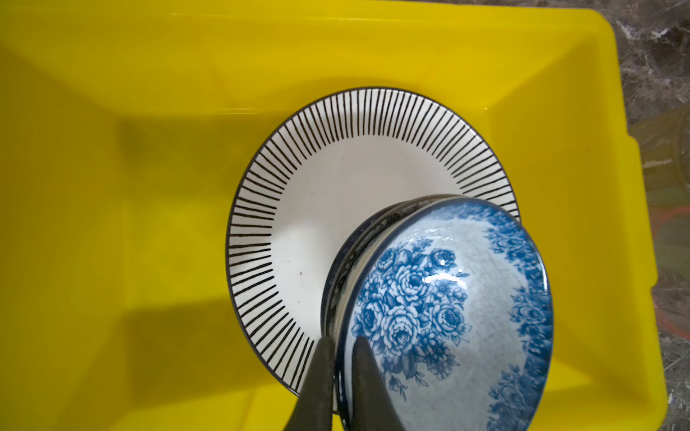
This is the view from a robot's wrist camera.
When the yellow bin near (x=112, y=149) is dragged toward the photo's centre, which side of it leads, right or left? right
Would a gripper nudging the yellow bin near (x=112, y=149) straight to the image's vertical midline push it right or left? right
